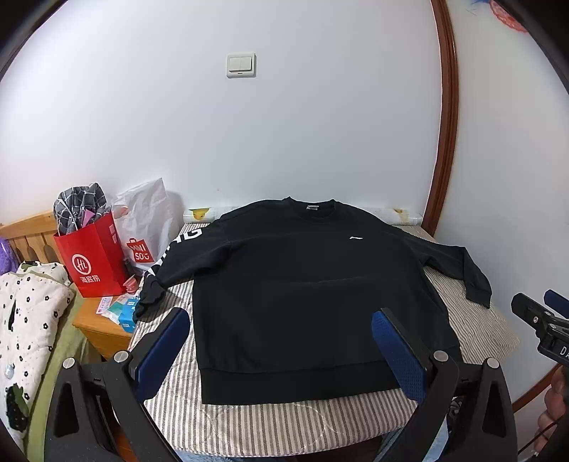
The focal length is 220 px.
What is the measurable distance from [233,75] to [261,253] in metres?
0.53

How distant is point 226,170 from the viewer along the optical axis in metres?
0.65

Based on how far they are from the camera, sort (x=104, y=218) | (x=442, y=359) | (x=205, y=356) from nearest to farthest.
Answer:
(x=442, y=359), (x=205, y=356), (x=104, y=218)

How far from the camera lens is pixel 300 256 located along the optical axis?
522mm

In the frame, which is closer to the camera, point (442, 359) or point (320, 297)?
point (442, 359)

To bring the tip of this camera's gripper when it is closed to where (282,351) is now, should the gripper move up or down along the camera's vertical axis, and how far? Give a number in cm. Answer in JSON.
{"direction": "down", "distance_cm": 12.1}

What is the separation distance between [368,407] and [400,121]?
823 millimetres

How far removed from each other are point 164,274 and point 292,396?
365mm

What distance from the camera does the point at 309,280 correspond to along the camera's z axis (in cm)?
44.5

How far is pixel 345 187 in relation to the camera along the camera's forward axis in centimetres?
72.2

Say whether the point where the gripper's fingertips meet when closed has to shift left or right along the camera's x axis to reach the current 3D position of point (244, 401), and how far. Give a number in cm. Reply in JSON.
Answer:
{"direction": "left", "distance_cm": 5.0}

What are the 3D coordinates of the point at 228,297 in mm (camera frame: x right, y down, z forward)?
(-101, 95, 389)

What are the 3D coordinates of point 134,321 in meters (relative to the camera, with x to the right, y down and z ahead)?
(-0.288, 0.147, 0.337)

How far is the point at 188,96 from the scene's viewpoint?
51.0 cm

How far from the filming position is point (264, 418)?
0.717 feet

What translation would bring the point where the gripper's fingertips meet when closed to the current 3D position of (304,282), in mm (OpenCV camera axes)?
(44, 39, 307)

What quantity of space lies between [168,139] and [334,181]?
574 millimetres

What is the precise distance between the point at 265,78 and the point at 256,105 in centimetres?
9.6

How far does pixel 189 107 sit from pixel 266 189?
1.234 feet

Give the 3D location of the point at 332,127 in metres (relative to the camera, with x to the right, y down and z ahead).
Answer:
(0.157, -0.379, 0.612)

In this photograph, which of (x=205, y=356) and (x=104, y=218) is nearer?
(x=205, y=356)

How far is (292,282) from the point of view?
435mm

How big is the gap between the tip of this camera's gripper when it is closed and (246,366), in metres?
0.20

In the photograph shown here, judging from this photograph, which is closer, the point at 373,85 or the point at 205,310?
the point at 205,310

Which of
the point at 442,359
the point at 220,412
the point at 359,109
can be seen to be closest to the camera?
the point at 442,359

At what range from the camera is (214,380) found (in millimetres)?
244

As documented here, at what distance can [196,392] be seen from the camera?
0.792 feet
